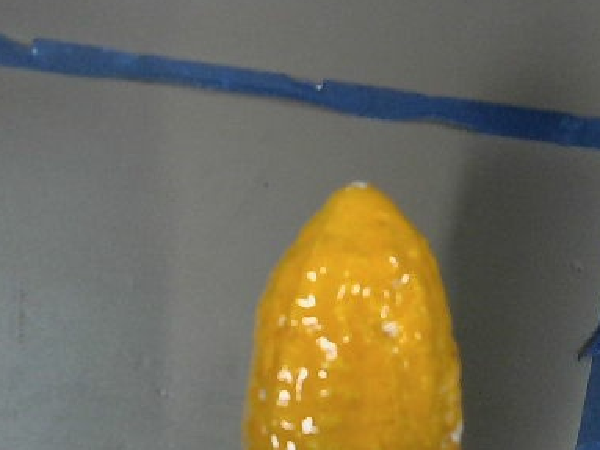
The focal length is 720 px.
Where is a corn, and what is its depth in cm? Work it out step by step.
Location: (351, 422)
Opposite edges: (245, 413), (459, 413)
Apparent span = 459 - 245 = 214 px
Real span ~ 4.2 cm
Depth = focal length * real span / apparent span = 720 * 4.2 / 214 = 14.1 cm
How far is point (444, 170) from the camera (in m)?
0.23
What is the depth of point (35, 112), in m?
0.22
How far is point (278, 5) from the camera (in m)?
0.22
